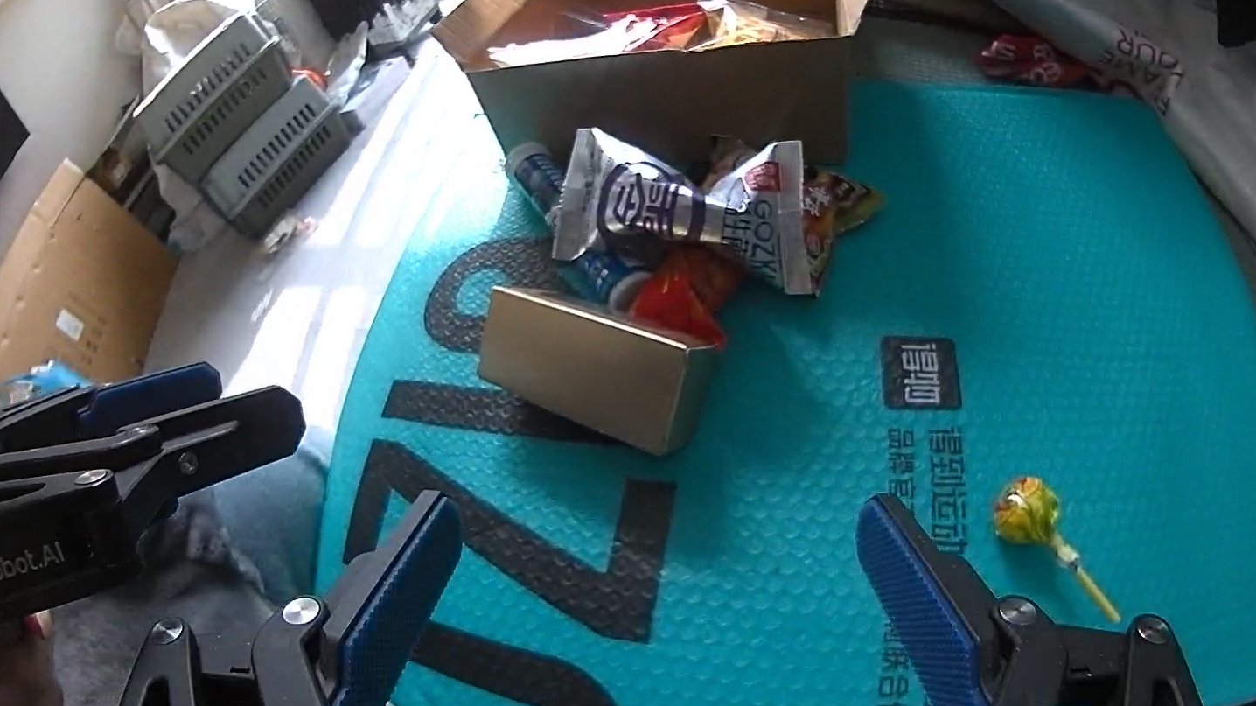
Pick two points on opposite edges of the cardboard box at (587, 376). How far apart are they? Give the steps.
Physical size ≈ 4.6 cm
Opposite edges: (573, 420), (608, 314)
Apparent size = √((608 − 573)² + (420 − 314)²) = 112 px
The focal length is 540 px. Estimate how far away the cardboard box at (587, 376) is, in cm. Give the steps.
Distance from the camera = focal length × physical size ÷ apparent size = 540 × 4.6 ÷ 112 = 22.2 cm
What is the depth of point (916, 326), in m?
0.238
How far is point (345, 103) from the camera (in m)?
1.336
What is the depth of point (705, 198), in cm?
21.5
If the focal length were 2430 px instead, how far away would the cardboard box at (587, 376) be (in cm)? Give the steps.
Distance from the camera = focal length × physical size ÷ apparent size = 2430 × 4.6 ÷ 112 = 99.8 cm
